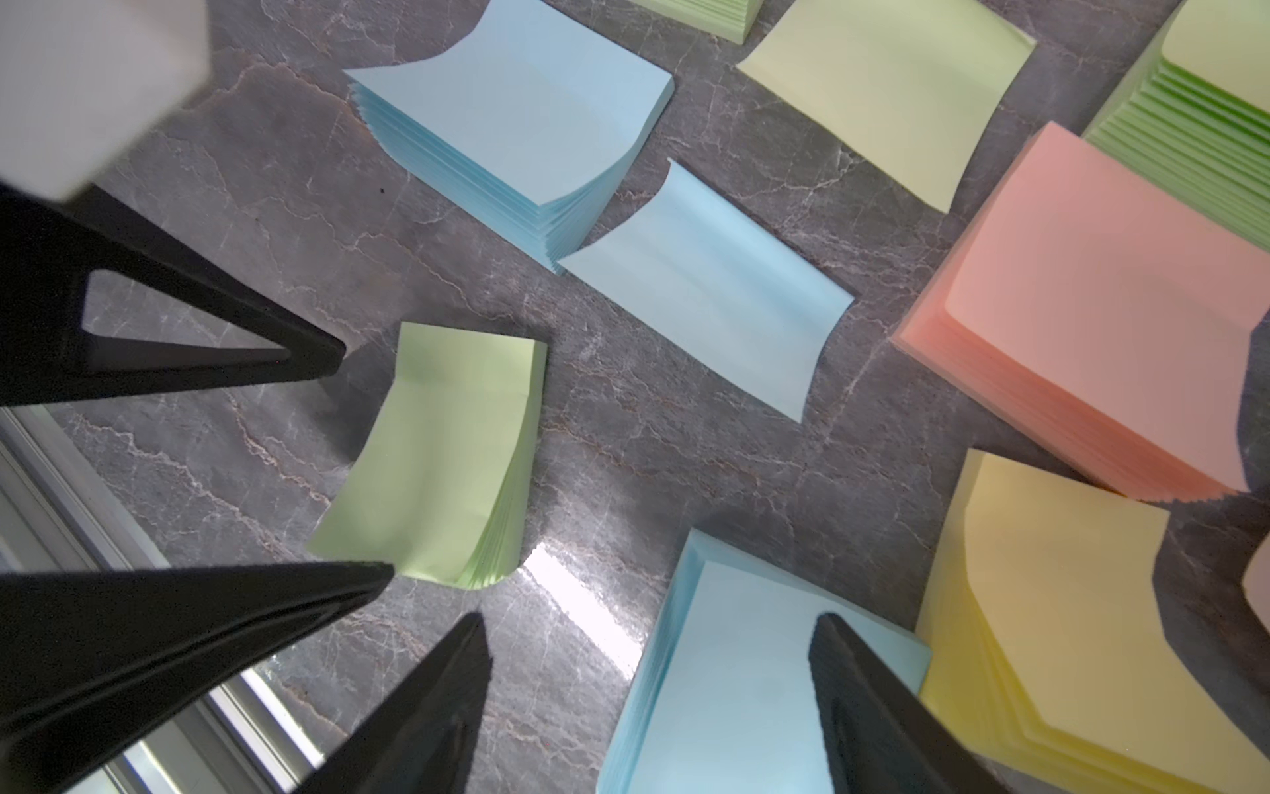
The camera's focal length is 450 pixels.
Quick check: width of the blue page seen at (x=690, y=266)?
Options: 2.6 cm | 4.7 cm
4.7 cm
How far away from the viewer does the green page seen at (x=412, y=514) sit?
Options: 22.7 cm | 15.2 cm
15.2 cm
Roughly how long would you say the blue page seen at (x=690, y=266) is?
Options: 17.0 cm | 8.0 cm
8.0 cm
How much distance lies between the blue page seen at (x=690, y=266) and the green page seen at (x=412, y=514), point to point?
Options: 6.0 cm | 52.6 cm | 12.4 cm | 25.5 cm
12.4 cm
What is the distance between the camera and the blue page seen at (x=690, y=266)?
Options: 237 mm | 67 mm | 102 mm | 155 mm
155 mm
